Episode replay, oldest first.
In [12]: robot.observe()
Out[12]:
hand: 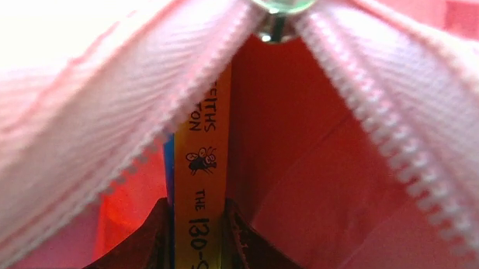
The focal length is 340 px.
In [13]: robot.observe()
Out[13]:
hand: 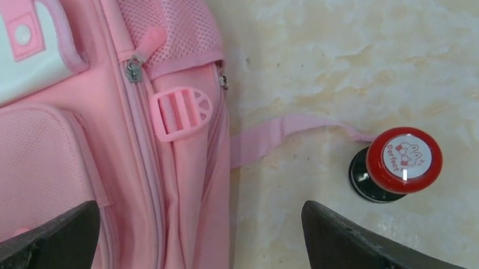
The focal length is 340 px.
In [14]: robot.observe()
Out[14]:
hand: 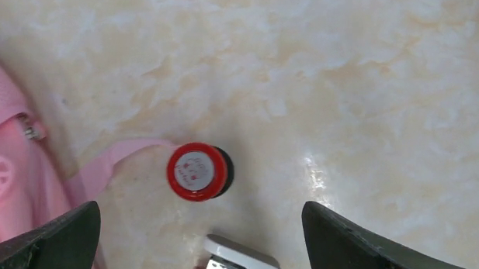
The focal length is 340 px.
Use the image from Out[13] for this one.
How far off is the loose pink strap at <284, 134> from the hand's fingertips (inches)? approx. 5.5 inches
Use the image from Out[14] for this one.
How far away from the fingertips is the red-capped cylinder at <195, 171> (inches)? approx. 1.9 inches
